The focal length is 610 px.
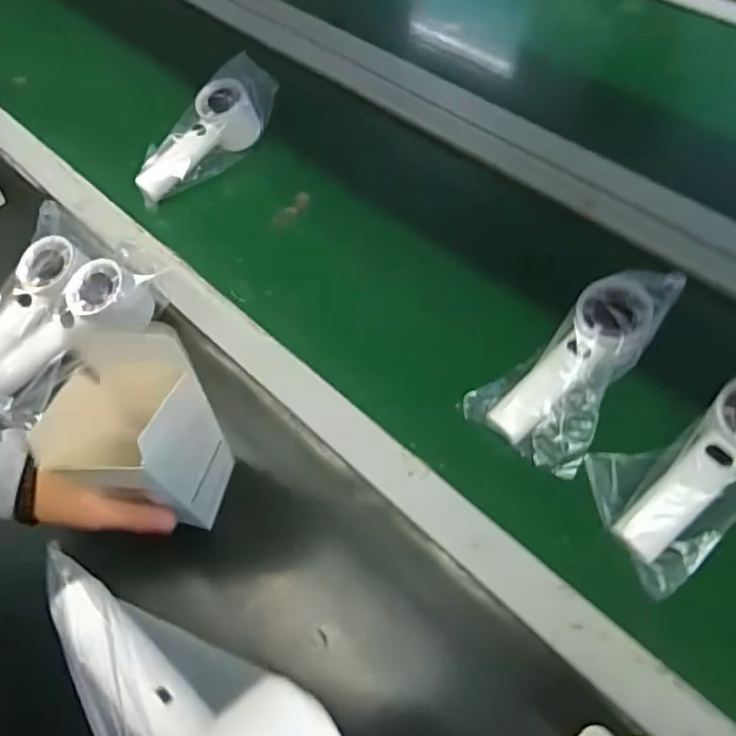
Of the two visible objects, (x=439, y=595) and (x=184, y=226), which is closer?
(x=439, y=595)

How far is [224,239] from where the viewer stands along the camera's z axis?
2.128 ft

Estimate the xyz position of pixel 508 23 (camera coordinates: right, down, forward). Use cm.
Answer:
(21.8, -53.5, 94.2)

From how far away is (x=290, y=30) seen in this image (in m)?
0.845

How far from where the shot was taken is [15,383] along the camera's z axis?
548 mm

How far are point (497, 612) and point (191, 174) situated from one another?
54.9cm

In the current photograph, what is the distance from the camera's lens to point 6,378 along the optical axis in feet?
1.801

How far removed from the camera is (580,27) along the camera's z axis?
2.921 ft

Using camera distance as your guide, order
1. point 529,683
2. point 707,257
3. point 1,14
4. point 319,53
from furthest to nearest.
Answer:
point 1,14 → point 319,53 → point 707,257 → point 529,683

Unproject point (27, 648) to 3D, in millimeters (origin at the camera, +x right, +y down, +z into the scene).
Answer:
(-275, 226, 489)

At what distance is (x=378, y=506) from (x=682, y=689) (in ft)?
0.778

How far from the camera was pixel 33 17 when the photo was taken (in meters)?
0.947

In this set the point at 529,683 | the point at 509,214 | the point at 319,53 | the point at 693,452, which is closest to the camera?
the point at 529,683

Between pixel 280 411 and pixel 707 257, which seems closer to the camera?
pixel 280 411

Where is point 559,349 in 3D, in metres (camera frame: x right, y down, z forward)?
(0.159, -0.015, 0.503)

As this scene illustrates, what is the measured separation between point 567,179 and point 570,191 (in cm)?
1.6

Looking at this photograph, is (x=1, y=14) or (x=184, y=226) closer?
(x=184, y=226)

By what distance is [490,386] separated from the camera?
1.721 ft

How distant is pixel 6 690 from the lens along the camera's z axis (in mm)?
465

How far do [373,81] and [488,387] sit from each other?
0.467 metres

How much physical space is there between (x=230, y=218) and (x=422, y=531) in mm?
403

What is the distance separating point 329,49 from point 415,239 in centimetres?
34.7

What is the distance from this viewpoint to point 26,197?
0.712 metres
